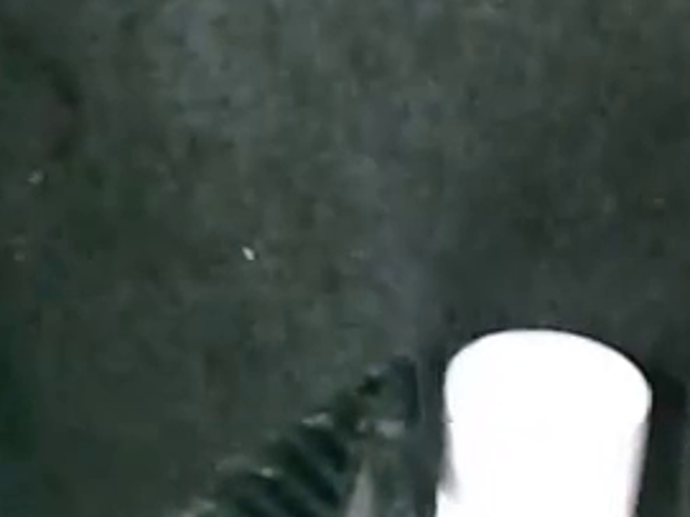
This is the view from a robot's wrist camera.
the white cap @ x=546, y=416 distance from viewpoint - 4 in
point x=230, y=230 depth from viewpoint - 5 in
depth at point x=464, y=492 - 5 in
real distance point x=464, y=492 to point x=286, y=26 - 2 in
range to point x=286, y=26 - 4 in
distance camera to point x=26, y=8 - 5 in
